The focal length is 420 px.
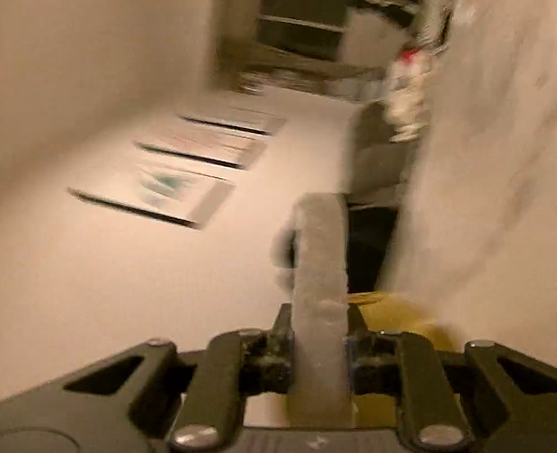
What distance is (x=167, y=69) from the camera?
10.860 ft

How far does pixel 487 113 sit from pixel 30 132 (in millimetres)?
2358

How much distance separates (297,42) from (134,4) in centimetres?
227.3

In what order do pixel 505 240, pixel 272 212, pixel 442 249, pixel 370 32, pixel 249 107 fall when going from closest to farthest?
1. pixel 505 240
2. pixel 442 249
3. pixel 272 212
4. pixel 249 107
5. pixel 370 32

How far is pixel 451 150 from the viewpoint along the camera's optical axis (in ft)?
1.20

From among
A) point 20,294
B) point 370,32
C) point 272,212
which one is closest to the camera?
point 20,294

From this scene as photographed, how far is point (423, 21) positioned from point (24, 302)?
3120 mm

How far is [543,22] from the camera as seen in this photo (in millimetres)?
192

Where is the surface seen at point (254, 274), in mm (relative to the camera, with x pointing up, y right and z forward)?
(-178, -89, 1542)

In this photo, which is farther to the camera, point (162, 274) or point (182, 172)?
point (182, 172)

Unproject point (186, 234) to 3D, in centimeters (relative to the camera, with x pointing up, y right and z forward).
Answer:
(-3.5, -37.6, 167.7)

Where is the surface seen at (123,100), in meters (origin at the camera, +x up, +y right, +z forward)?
(0.907, -1.155, 2.825)

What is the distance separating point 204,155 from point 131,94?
1.03 metres

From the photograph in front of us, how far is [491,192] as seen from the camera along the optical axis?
0.25 m

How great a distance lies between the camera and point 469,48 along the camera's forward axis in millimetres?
347

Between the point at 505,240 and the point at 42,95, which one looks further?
the point at 42,95

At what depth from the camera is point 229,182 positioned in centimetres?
214.1

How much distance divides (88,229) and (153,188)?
453mm

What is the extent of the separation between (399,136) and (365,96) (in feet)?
5.22

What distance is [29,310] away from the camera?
3.845ft

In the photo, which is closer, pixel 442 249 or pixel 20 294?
pixel 442 249

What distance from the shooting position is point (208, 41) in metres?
3.46

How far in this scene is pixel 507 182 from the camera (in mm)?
228
